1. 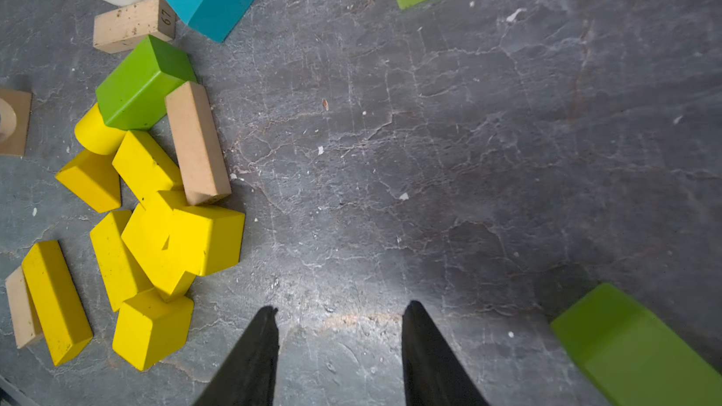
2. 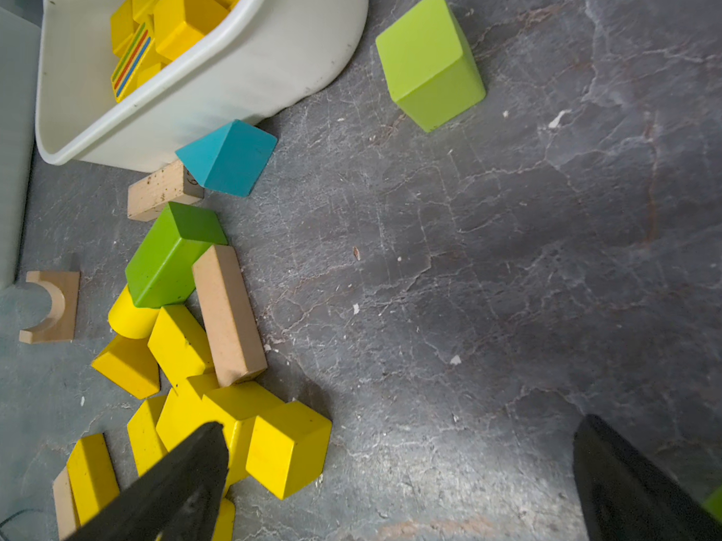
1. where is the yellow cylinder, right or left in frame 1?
Left
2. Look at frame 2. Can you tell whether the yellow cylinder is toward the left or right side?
Left
